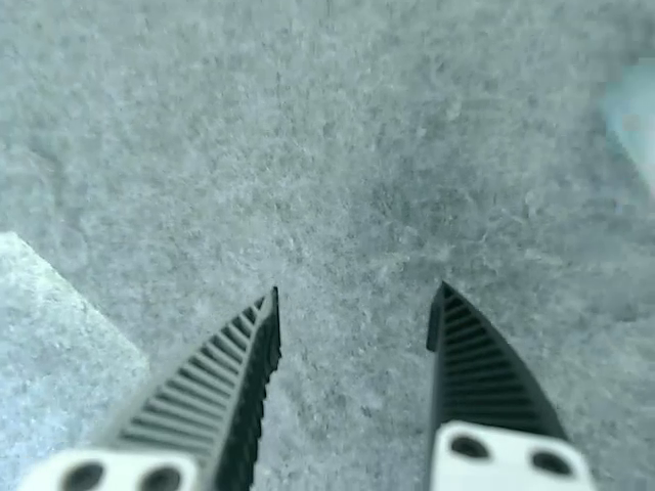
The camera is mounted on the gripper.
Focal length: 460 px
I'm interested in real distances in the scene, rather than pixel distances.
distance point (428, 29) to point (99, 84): 20.2 cm.
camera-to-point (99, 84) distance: 28.2 cm.
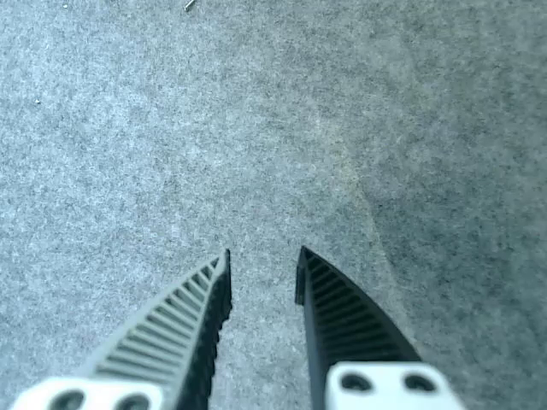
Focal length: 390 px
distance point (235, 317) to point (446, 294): 10.5 cm.
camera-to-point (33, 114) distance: 23.1 cm.
